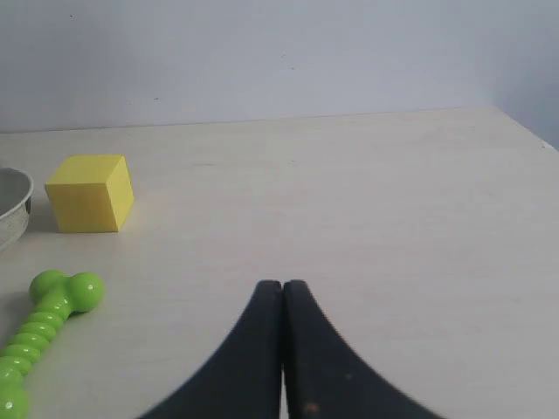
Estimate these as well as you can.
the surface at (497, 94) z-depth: 69.7 centimeters
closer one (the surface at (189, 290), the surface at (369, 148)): The surface at (189, 290)
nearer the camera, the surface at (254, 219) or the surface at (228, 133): The surface at (254, 219)
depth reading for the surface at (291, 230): 43.1 centimeters
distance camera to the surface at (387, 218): 44.7 centimeters
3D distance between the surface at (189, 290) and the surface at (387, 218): 21.3 centimeters
